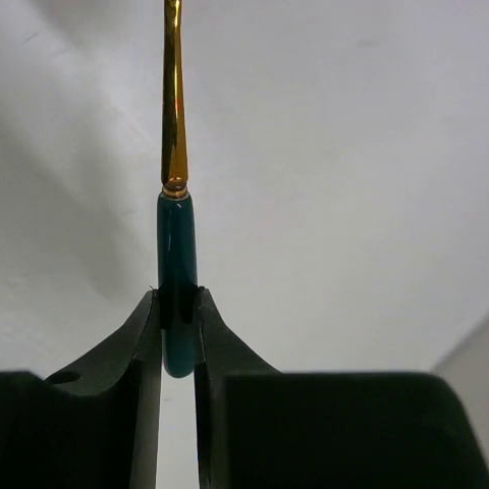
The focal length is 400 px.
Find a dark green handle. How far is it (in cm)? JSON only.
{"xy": [175, 219], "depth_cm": 13.1}
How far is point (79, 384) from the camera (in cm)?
6.7
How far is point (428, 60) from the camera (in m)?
0.221
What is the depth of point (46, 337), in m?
0.205
